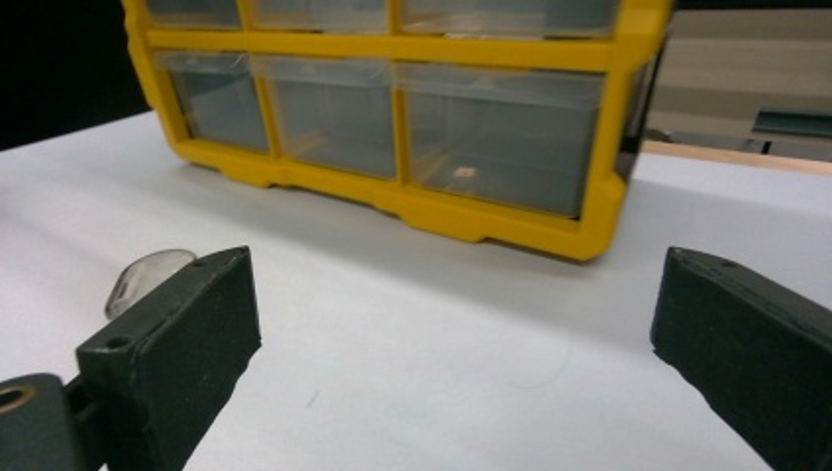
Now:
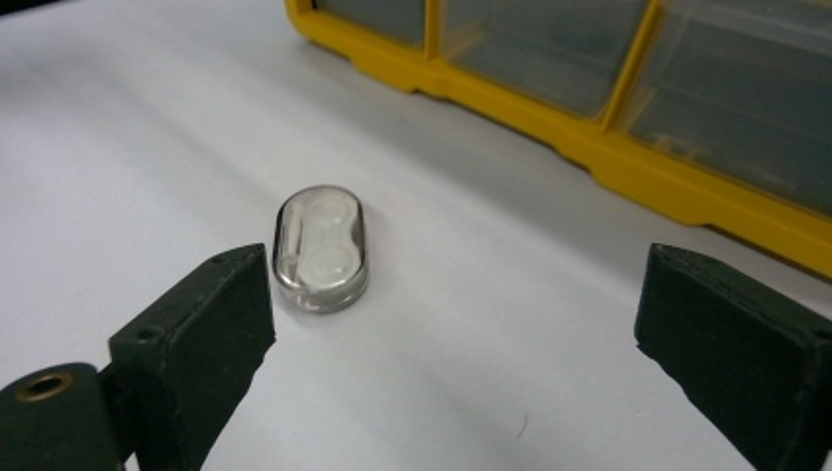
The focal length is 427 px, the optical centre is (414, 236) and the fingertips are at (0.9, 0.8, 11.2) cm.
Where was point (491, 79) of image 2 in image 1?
[323, 165]
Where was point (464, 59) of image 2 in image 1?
[304, 155]
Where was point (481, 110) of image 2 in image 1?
[320, 189]
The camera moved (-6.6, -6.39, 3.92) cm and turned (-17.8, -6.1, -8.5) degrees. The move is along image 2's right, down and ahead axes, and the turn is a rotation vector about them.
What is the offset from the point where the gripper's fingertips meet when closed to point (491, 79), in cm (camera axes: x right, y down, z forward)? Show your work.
In image 1: (323, 165)
Lens distortion: small
Corrected for the turn = (323, 165) rotated by (17.8, 6.1, 8.5) degrees = (385, 8)
Shift in x = 385 − 491 = -106 px
Pixels from centre = 385 − 414 = -29 px
Depth = (focal length × move right − pixels from centre × move ahead) / shift = (427 × (-6.6) − (-29) × 3.92) / (-106) = (-2818.2 − (-113.68)) / (-106) = -2704.52 / (-106) = 25.5 cm
Right of the camera = (x − centre x) × depth / focal length = (491 − 414) × 25.5 / 427 = 4.6 cm
Down from the camera = (y − centre y) × depth / focal length = (79 − 236) × 25.5 / 427 = -9.4 cm
From the fingertips = (right, down, depth) − fingertips = (4.6, -9.4, 25.5) − (0.9, 0.8, 11.2) = (3.7, -10.2, 14.3) cm
Between the fingers? no
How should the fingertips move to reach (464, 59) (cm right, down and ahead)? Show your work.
In image 1: (304, 155)
Lens distortion: small
Corrected for the turn = (304, 155) rotated by (17.8, 6.1, 8.5) degrees = (366, -7)
Shift in x = 366 − 464 = -98 px
Pixels from centre = 366 − 414 = -48 px
Depth = (focal length × move right − pixels from centre × move ahead) / shift = (427 × (-6.6) − (-48) × 3.92) / (-98) = (-2818.2 − (-188.16)) / (-98) = -2630.04 / (-98) = 26.8 cm
Right of the camera = (x − centre x) × depth / focal length = (464 − 414) × 26.8 / 427 = 3.1 cm
Down from the camera = (y − centre y) × depth / focal length = (59 − 236) × 26.8 / 427 = -11.1 cm
From the fingertips = (right, down, depth) − fingertips = (3.1, -11.1, 26.8) − (0.9, 0.8, 11.2) = (2.2, -11.9, 15.6) cm
Between the fingers? no
